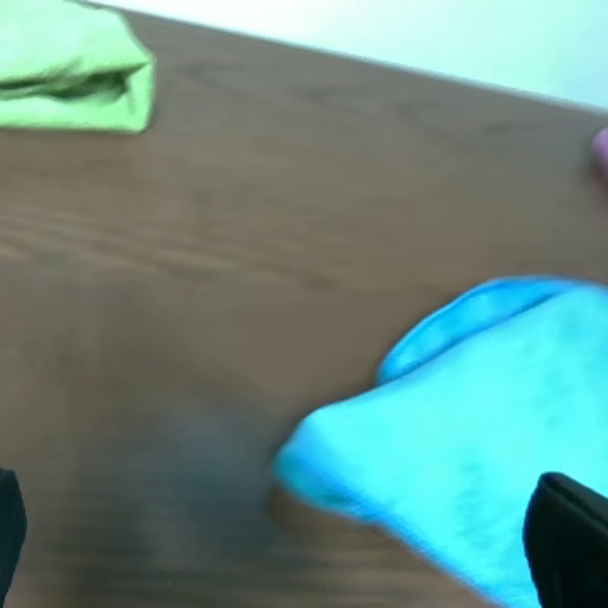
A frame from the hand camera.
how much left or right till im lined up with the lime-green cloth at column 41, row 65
Left: 6 inches
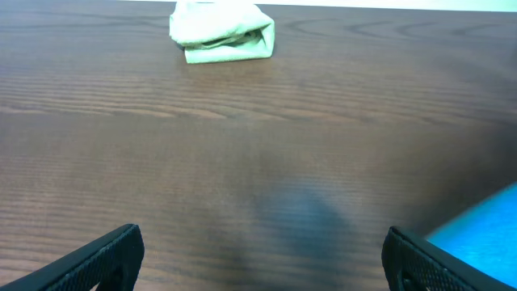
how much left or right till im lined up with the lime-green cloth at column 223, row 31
Left: 2 inches
